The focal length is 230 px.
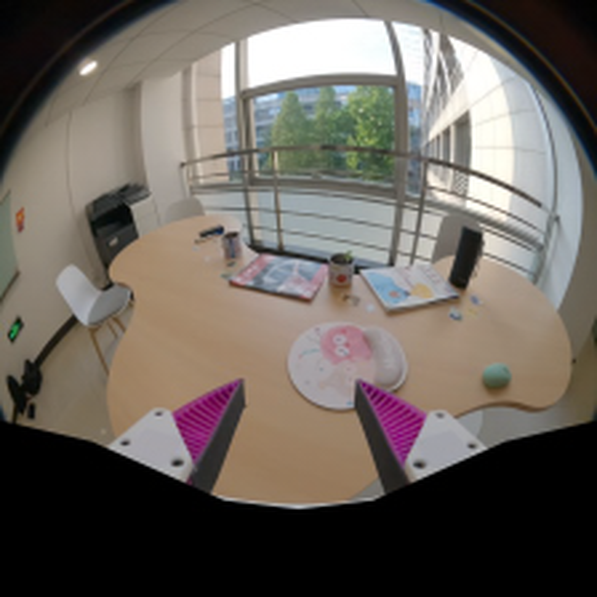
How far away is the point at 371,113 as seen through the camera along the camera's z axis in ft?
4.361

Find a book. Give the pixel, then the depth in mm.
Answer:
(275,275), 744 mm

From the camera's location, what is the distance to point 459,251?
0.617 meters

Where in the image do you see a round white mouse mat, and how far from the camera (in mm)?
(347,366), 457 mm

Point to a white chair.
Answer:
(94, 302)

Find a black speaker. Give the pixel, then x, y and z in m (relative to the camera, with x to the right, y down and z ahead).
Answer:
(467,257), at (0.545, -0.131, 0.597)

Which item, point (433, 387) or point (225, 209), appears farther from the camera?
point (225, 209)

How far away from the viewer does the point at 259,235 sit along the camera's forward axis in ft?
8.317

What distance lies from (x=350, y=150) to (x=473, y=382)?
71.57 inches

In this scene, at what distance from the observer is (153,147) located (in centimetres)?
181.0

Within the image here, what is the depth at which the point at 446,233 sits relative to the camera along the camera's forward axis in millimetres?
1199

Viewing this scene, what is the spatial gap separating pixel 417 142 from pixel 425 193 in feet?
1.428

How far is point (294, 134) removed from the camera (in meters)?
1.714

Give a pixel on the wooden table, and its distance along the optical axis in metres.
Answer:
(201, 334), 0.551 metres

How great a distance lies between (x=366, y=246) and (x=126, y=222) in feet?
7.436

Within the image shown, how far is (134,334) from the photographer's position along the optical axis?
54.8 cm

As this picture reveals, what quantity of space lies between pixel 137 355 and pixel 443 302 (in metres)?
0.878

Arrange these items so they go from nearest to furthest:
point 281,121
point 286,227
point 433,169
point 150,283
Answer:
point 150,283 → point 433,169 → point 281,121 → point 286,227

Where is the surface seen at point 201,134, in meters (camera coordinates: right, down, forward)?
(-1.323, -2.213, 2.361)

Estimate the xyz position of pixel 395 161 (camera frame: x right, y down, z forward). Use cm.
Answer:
(75.9, -107.0, 148.1)

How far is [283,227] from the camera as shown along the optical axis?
229.8 cm

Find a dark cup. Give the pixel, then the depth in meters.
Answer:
[342, 270], 0.640 meters

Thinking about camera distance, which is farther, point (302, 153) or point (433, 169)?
point (302, 153)
